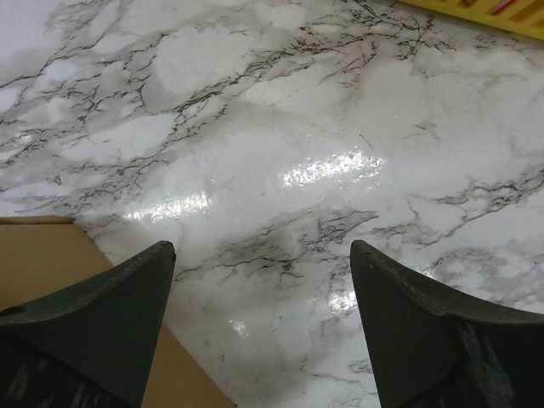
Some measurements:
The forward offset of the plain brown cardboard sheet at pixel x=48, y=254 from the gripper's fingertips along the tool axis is 0.9 centimetres.
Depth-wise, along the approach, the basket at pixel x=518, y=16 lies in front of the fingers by 13.1 centimetres.
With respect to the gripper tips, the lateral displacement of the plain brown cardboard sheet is 10.9 centimetres to the left.
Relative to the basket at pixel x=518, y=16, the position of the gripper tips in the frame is lower.
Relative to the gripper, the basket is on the right.
